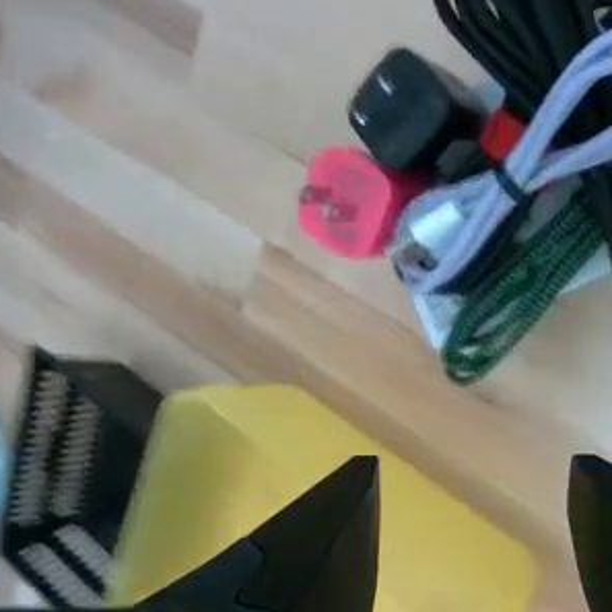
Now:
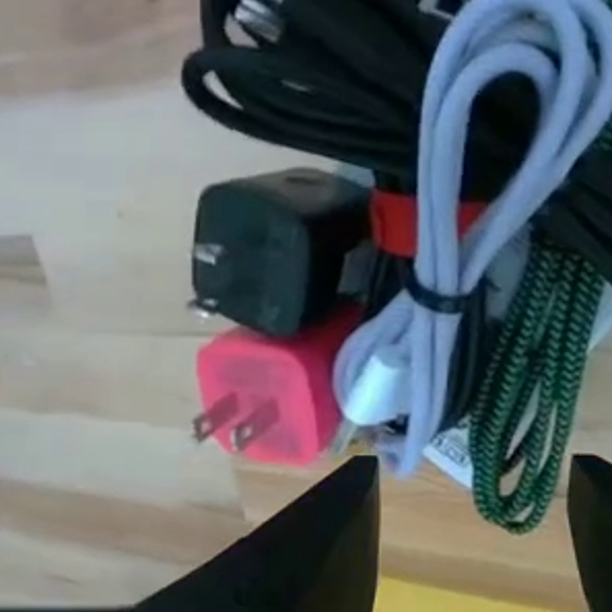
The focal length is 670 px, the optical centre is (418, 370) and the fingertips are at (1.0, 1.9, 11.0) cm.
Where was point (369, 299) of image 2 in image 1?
[453, 176]
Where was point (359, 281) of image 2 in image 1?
[450, 164]
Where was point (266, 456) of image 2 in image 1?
[327, 242]
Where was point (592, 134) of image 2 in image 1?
out of view
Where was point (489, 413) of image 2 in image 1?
[479, 299]
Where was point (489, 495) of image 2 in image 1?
[451, 347]
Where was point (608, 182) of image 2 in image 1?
out of view
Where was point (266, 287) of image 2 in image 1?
[398, 131]
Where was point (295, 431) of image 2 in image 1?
[359, 233]
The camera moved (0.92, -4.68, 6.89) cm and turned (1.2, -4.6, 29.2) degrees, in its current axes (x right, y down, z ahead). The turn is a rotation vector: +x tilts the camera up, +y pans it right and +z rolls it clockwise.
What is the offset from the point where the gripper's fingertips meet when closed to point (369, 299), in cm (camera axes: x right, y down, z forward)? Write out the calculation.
Match in image 1: (453, 176)
Lens distortion: small
Without the rotation = (453, 176) rotated by (-1.2, 4.6, -29.2) degrees = (409, 184)
Shift in y = 184 - 299 = -115 px
Pixels from centre = 184 - 370 = -186 px
Depth = (focal length * move down - pixels from centre * move ahead) / shift = (670 * (-4.68) - (-186) * 6.89) / (-115) = (-3135.6 - (-1281.54)) / (-115) = -1854.06 / (-115) = 16.1 cm
Right of the camera = (x - centre x) * depth / focal length = (369 - 418) * 16.1 / 670 = -1.2 cm
Down from the camera = (y - centre y) * depth / focal length = (299 - 370) * 16.1 / 670 = -1.7 cm
From the fingertips = (right, down, depth) - fingertips = (-1.2, -1.7, 16.1) - (1.0, 1.9, 11.0) = (-2.2, -3.6, 5.1) cm
Between the fingers? no
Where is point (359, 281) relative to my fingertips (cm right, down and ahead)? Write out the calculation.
Match in image 1: (450, 164)
Lens distortion: small
Without the rotation = (450, 164) rotated by (-1.2, 4.6, -29.2) degrees = (401, 176)
Shift in y = 176 - 281 = -105 px
Pixels from centre = 176 - 370 = -194 px
Depth = (focal length * move down - pixels from centre * move ahead) / shift = (670 * (-4.68) - (-194) * 6.89) / (-105) = (-3135.6 - (-1336.66)) / (-105) = -1798.94 / (-105) = 17.1 cm
Right of the camera = (x - centre x) * depth / focal length = (359 - 418) * 17.1 / 670 = -1.5 cm
Down from the camera = (y - centre y) * depth / focal length = (281 - 370) * 17.1 / 670 = -2.3 cm
From the fingertips = (right, down, depth) - fingertips = (-1.5, -2.3, 17.1) - (1.0, 1.9, 11.0) = (-2.5, -4.2, 6.1) cm
Between the fingers? no
